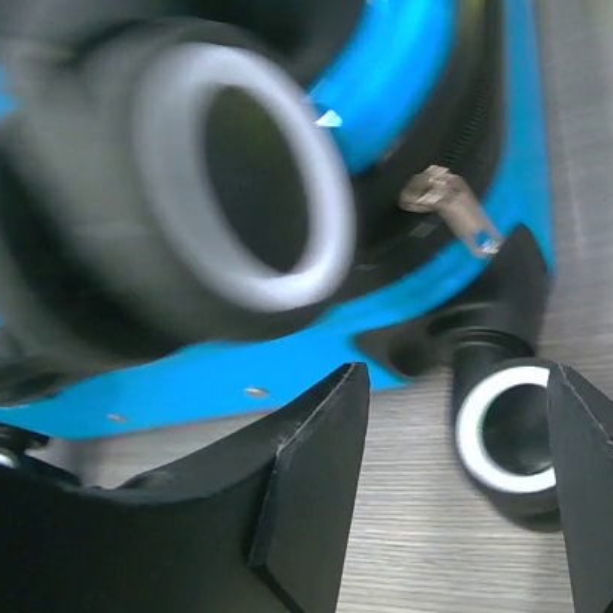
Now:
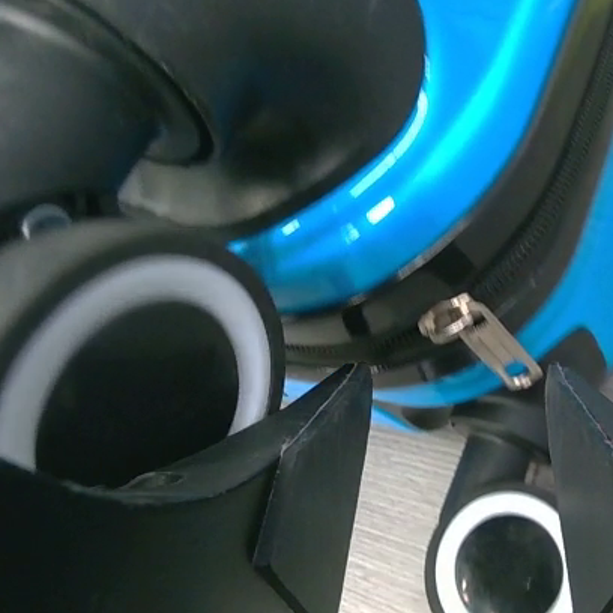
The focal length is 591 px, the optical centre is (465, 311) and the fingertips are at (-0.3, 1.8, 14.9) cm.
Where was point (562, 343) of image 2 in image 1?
[512, 234]
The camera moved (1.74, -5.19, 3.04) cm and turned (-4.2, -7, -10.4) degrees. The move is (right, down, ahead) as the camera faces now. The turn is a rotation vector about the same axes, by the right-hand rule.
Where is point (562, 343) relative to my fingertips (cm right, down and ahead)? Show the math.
Same point in image 1: (512, 234)
Lens distortion: small
Corrected for the turn = (512, 234) rotated by (4.2, 7, 10.4) degrees = (604, 205)
Parallax in y = 205 - 343 = -138 px
Pixels from centre = 205 - 311 = -106 px
Depth = (focal length * move down - pixels from centre * move ahead) / parallax = (591 * (-5.19) - (-106) * 3.04) / (-138) = (-3067.29 - (-322.24)) / (-138) = -2745.05 / (-138) = 19.9 cm
Right of the camera = (x - centre x) * depth / focal length = (562 - 465) * 19.9 / 591 = 3.3 cm
Down from the camera = (y - centre y) * depth / focal length = (343 - 311) * 19.9 / 591 = 1.1 cm
Offset = (right, down, depth) - fingertips = (3.3, 1.1, 19.9) - (-0.3, 1.8, 14.9) = (3.6, -0.7, 5.0) cm
Between the fingers? no
